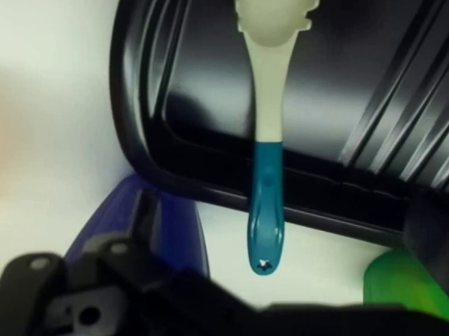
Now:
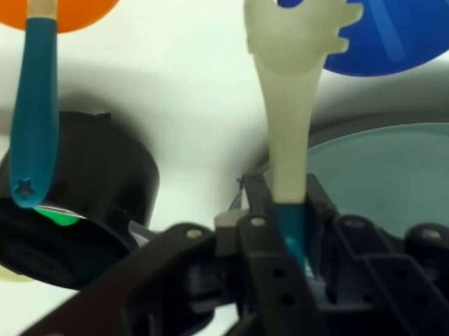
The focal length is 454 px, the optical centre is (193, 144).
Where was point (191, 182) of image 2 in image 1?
out of view
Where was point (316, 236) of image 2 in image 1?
on the gripper
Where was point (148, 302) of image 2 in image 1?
on the gripper
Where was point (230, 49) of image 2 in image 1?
hidden
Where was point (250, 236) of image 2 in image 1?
on the gripper
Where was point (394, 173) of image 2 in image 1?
out of view
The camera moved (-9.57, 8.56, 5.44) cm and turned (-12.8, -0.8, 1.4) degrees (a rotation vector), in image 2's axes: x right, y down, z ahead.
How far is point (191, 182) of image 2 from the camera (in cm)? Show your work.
Match in image 1: out of view, so can't triangulate
Estimated depth ≈ 36.7 cm
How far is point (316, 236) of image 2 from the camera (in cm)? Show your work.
Match in image 1: it moves with the camera, so can't triangulate
Estimated depth ≈ 14.0 cm
